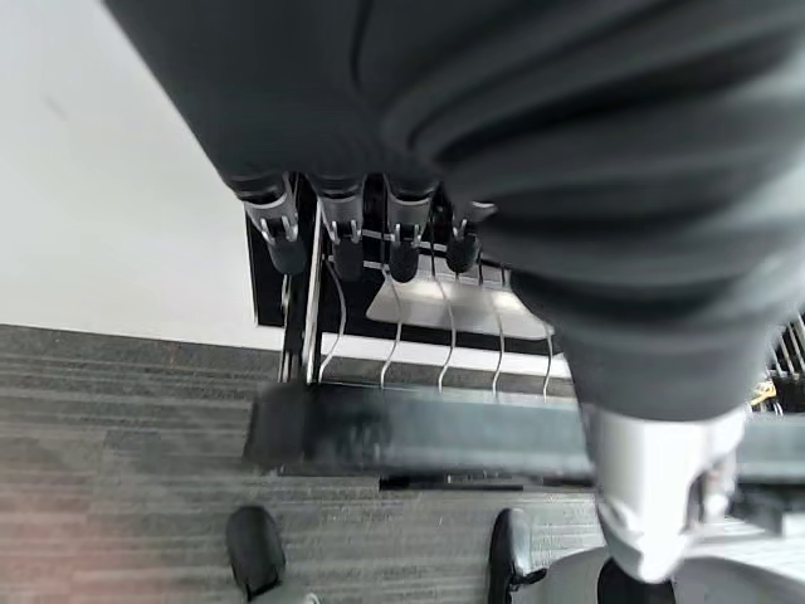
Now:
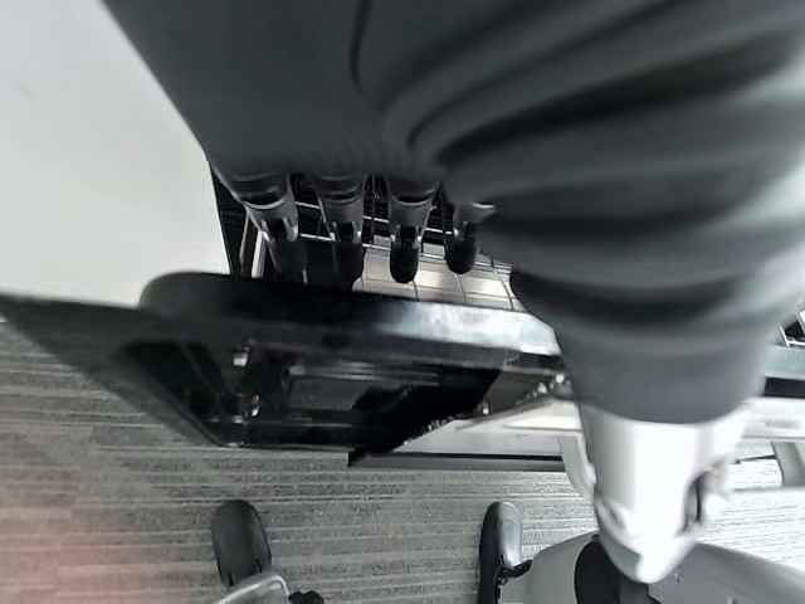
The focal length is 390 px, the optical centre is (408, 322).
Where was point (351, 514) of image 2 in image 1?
[364, 519]
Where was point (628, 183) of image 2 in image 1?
on the gripper
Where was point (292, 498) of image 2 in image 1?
[305, 503]
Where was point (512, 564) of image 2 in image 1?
[524, 571]
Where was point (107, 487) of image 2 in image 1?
[122, 492]
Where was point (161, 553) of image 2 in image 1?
[176, 558]
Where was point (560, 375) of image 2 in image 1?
hidden
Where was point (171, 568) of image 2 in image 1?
[186, 573]
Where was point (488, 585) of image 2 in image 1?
[499, 591]
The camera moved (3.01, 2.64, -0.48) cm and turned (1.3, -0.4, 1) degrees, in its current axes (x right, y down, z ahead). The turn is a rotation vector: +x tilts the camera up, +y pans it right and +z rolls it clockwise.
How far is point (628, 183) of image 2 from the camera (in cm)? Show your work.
Same point in image 1: it moves with the camera, so can't triangulate
Depth by eye ≈ 5.0 cm
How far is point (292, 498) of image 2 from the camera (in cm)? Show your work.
Same point in image 1: (305, 503)
Lens distortion: small
Without the rotation = (305, 503) rotated by (-1.3, 0.4, -1) degrees = (310, 515)
Disparity in x = 310 − 292 = 18 px
Pixels from centre = 310 − 408 = -98 px
Depth = (focal length × move right − pixels from centre × move ahead) / disparity = (390 × 3.01 − (-98) × (-0.48)) / 18 = (1173.9 − 47.04) / 18 = 1126.86 / 18 = 62.6 cm
